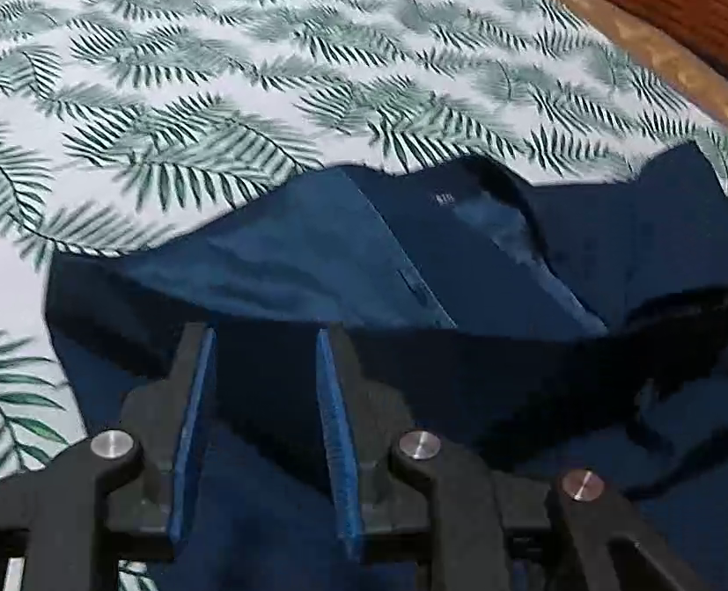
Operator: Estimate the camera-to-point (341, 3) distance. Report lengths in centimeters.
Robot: 68.9
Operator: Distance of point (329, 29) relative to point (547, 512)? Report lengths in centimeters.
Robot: 64.2
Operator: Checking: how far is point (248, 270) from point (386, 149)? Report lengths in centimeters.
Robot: 21.0
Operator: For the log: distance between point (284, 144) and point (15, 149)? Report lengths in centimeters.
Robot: 22.1
